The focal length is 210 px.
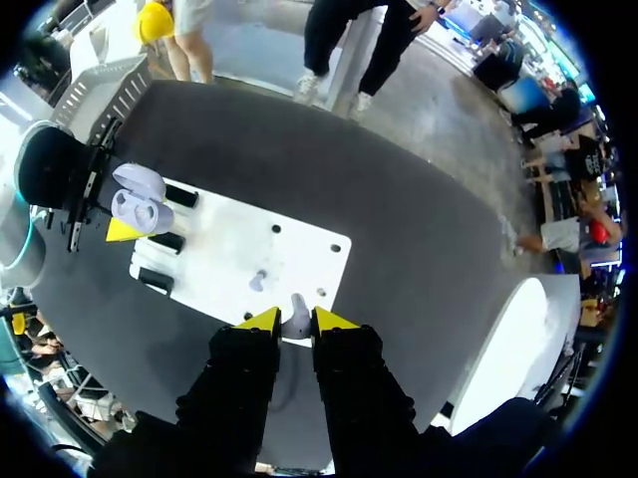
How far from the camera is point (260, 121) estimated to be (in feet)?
0.923

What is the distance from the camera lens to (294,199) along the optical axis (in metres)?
0.276

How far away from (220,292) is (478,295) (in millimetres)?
442

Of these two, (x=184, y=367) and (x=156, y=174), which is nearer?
(x=156, y=174)

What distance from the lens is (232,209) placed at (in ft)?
0.855

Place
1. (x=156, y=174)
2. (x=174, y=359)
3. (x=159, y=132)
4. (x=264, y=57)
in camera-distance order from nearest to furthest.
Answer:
(x=156, y=174) < (x=174, y=359) < (x=159, y=132) < (x=264, y=57)

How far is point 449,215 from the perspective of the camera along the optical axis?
29.9 cm

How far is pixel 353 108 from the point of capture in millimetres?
1081

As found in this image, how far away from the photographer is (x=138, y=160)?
252 mm

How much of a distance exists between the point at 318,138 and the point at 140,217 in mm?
254

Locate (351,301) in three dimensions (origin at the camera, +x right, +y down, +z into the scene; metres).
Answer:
(0.060, 0.092, 0.271)

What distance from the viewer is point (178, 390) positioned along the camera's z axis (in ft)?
0.740

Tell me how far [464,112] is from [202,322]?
6.848 ft

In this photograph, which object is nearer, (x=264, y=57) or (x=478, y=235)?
(x=478, y=235)

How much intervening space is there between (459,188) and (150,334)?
57.8 cm

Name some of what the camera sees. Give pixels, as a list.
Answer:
- small white earbud (295,313)

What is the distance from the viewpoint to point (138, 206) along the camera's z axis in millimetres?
111

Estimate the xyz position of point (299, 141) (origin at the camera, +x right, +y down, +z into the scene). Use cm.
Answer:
(-1.0, -13.2, 28.5)
